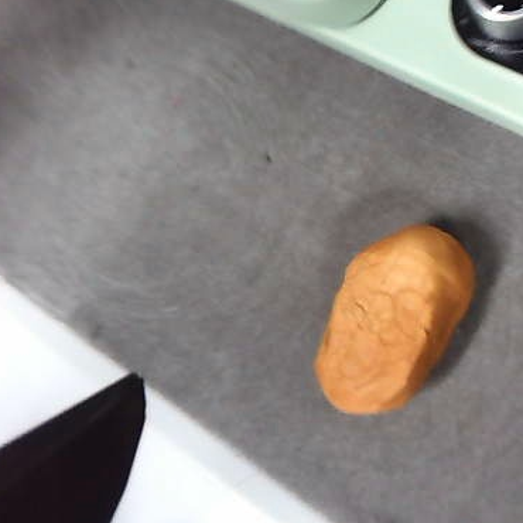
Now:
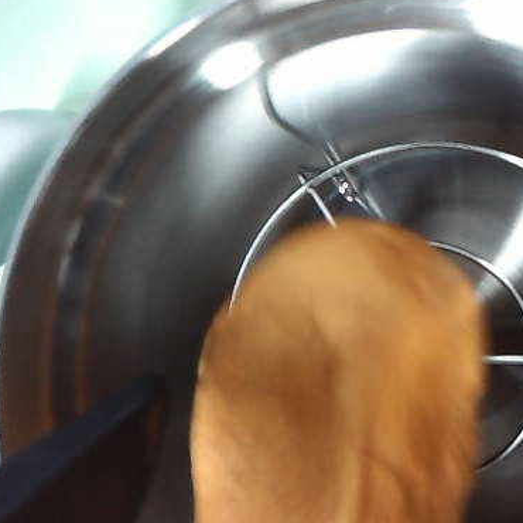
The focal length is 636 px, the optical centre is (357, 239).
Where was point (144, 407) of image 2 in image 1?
on the gripper
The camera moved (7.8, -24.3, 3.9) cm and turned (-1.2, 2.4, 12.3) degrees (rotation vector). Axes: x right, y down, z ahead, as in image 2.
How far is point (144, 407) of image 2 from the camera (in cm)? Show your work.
Same point in image 1: it moves with the camera, so can't triangulate
Depth ≈ 11.0 cm
